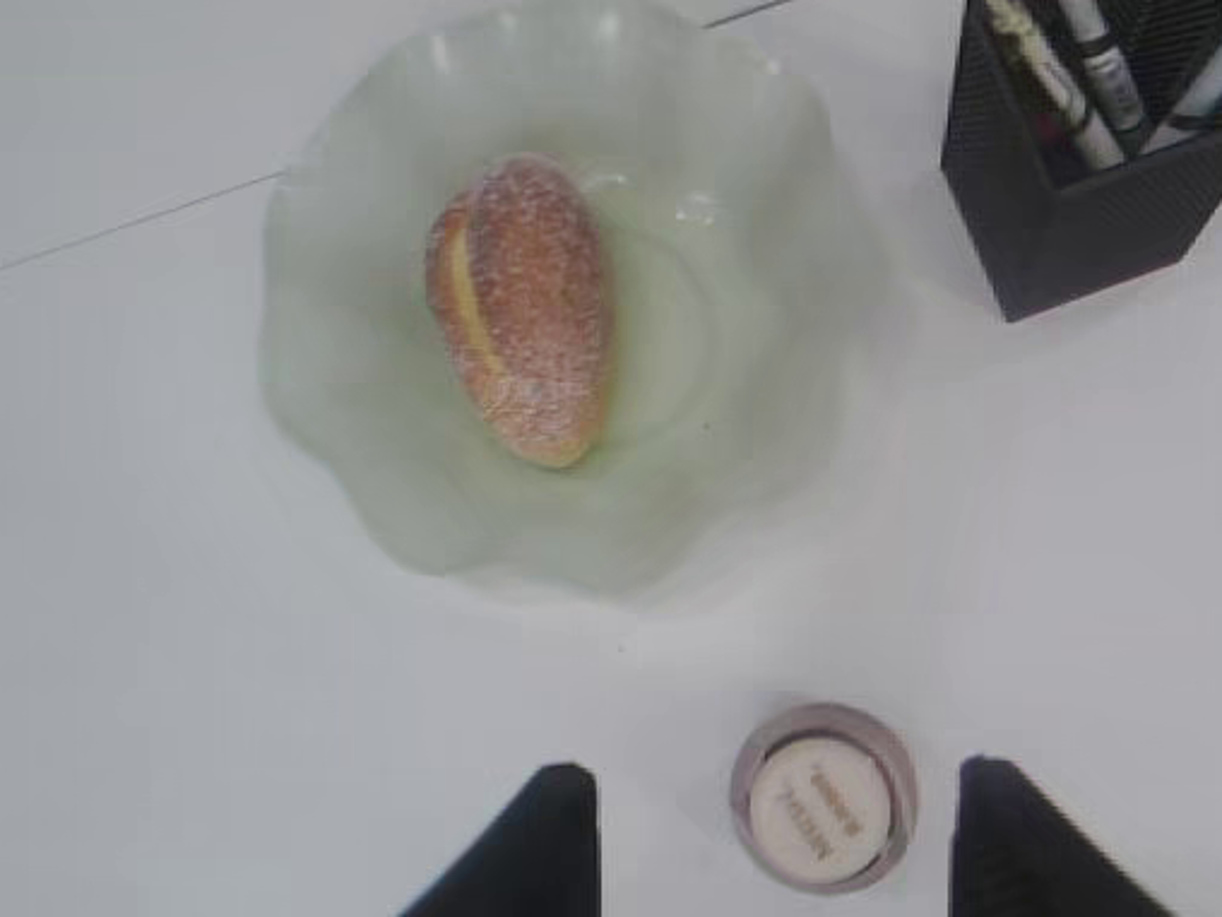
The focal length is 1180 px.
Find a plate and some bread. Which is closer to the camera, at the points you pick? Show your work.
Plate: pixel (739, 237), depth: about 46.1 cm
Bread: pixel (520, 299), depth: about 39.7 cm
Compare the depths: 39.7 < 46.1
Closer to the camera: bread
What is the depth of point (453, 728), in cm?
43.7
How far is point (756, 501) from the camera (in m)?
0.446
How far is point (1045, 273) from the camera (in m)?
0.411
